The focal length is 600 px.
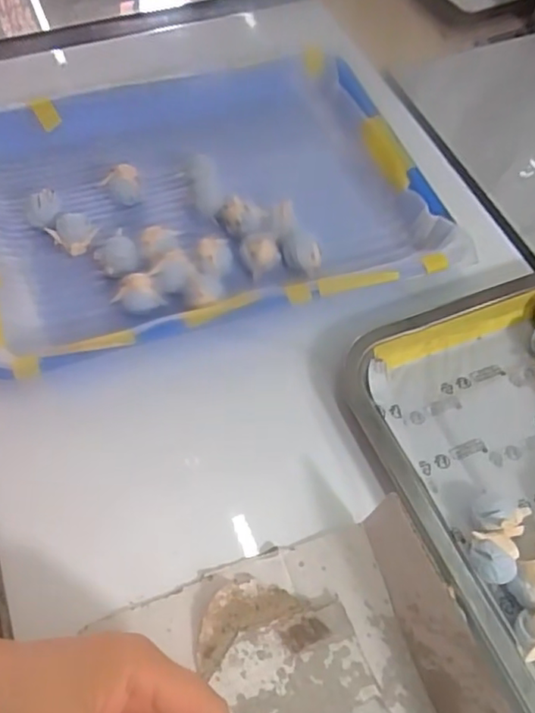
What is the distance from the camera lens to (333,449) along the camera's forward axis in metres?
0.373

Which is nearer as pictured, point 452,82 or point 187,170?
point 187,170

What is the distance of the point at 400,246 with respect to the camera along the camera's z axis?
1.477 feet

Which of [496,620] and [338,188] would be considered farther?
[338,188]

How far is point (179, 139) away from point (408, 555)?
1.166 feet

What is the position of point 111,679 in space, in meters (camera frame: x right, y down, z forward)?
(-0.061, 0.127, 0.223)

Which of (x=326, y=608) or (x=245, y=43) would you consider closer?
(x=326, y=608)

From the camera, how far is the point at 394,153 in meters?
0.481

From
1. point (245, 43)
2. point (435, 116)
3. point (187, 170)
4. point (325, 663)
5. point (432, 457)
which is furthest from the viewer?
point (245, 43)

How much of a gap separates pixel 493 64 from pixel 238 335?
353mm

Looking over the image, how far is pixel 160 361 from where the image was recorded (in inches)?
15.79

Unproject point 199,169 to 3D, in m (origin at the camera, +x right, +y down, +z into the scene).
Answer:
(-0.052, -0.140, 0.462)

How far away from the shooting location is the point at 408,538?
0.977ft

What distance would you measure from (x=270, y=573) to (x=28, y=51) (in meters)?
0.521

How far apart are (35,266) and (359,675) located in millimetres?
335

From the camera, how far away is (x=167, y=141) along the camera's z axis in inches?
18.99

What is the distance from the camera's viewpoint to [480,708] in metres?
0.259

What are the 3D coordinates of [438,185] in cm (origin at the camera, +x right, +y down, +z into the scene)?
(12.9, -12.9, 47.5)

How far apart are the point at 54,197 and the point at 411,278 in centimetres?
25.7

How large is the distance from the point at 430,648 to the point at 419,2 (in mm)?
650

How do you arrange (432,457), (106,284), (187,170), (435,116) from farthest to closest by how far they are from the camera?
(435,116) → (187,170) → (106,284) → (432,457)

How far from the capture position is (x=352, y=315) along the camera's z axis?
0.421 meters

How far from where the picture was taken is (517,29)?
663mm
